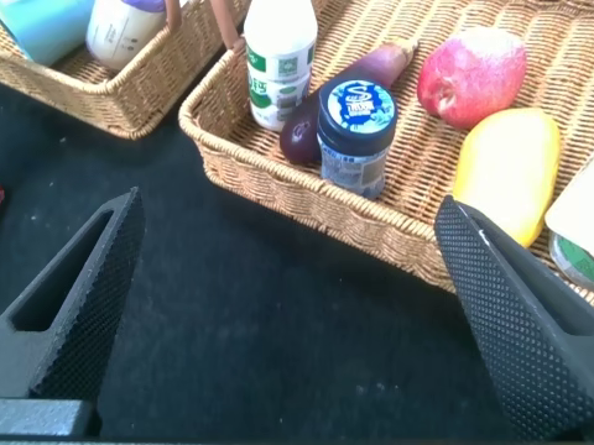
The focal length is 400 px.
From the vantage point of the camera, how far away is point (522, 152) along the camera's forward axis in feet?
0.869

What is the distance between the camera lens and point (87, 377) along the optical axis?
8.2 centimetres

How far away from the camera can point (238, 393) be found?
265 mm

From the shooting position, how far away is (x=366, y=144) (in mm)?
249

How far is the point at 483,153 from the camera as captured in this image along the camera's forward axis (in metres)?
0.276

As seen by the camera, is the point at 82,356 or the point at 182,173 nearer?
the point at 82,356

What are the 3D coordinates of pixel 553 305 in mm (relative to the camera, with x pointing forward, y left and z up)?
(91, -55, -18)

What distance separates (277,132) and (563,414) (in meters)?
0.316

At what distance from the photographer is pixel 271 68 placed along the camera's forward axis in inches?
11.29

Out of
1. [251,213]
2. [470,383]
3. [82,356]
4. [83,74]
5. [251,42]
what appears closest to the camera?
[82,356]

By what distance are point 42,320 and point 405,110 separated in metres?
0.339

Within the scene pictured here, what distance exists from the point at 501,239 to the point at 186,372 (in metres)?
0.236

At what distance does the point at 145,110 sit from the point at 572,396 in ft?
1.246

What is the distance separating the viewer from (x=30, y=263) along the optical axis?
332 mm

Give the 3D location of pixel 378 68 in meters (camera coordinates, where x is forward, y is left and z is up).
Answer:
(0.333, -0.064, 0.124)

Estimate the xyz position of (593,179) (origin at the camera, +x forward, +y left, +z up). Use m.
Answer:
(0.225, -0.155, 0.022)

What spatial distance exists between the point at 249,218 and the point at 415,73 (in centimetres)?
20.4

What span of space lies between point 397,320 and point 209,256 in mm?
148

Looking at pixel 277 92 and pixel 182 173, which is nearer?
pixel 277 92

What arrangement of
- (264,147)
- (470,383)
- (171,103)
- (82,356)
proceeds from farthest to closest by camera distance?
(171,103)
(264,147)
(470,383)
(82,356)

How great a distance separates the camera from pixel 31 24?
1.251 ft

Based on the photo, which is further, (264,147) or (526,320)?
(264,147)

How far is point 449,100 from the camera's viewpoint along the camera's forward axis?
1.009 feet
